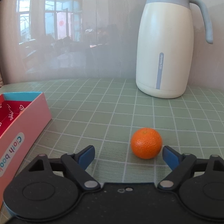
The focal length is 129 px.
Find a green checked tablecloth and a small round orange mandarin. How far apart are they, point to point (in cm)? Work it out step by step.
Green checked tablecloth: at (201, 120), depth ≈ 22.0 cm
Small round orange mandarin: at (146, 142), depth ≈ 14.3 cm
Offset across the image ≈ 12.2 cm
Depth offset = 22.0 − 14.3 = 7.7 cm
Distance = √(offset across the image² + depth offset²) = √(12.2² + 7.7²) = 14.4 cm
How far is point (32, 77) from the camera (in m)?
0.422
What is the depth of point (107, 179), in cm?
13.5
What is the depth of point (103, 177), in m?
0.137
